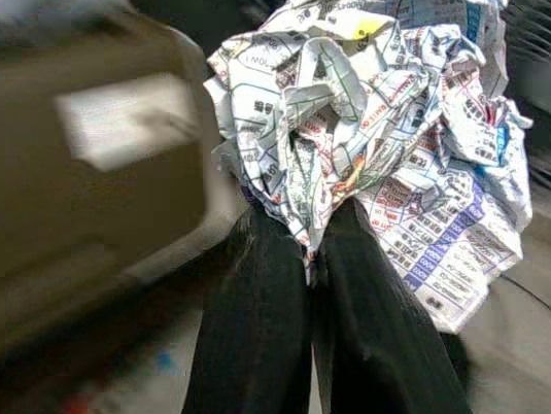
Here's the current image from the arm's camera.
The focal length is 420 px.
Would you say point (181, 176) lies more than 20 centimetres from where the camera is?
yes

Would you say the crumpled paper ball near (372, 123) lies more than 4 centimetres from where the camera is?
yes

Would you say point (279, 227) lies more than 5 centimetres from where the camera is?
yes

Would you say point (425, 93) lies more than 4.1 centimetres from where the camera is?
yes

Would you say point (520, 188) lies more than 5 centimetres from where the camera is?
yes

Would you say point (144, 66) lies more than 59 centimetres from where the camera is?
no

